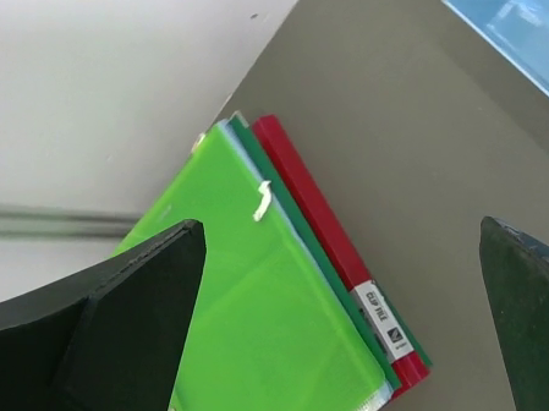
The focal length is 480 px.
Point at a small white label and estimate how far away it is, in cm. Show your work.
Pixel: (367, 294)
Edge pixels: (360, 283), (403, 356)
Size in the image = sqrt((403 - 360)^2 + (356 - 283)^2) = 85 px
Actual size: about 7.1 cm
Distance = focal length * actual size / size in the image = 480 * 7.1 / 85 = 40.1 cm
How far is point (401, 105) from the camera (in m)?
0.444
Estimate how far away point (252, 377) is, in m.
0.423
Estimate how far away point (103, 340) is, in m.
0.089
